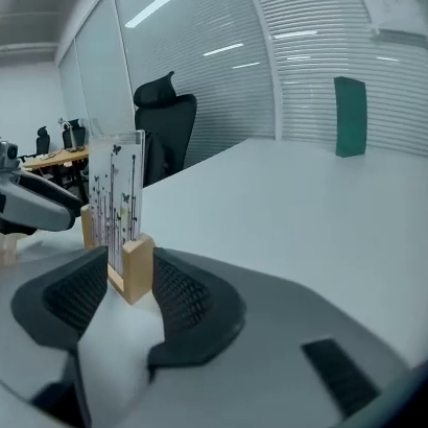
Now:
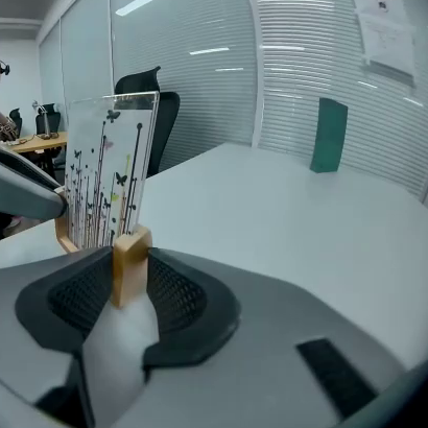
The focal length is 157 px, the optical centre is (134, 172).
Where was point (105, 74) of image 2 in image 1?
[123, 85]
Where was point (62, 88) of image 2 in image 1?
[84, 103]
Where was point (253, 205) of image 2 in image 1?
[275, 193]
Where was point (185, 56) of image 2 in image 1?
[197, 58]
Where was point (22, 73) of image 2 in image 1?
[45, 93]
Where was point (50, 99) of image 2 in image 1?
[74, 115]
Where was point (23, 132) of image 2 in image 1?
[51, 147]
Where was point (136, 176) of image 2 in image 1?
moved
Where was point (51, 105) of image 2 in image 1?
[76, 121]
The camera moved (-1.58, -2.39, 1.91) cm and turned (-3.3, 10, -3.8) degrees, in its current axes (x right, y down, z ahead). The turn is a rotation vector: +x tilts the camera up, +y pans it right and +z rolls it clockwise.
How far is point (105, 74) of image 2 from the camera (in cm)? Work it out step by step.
In image 1: (123, 85)
Lens distortion: too large to triangulate
Depth by eye ~ 130.1 cm
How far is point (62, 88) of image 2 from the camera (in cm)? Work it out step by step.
In image 1: (84, 103)
Lens distortion: too large to triangulate
Depth by eye ~ 197.1 cm
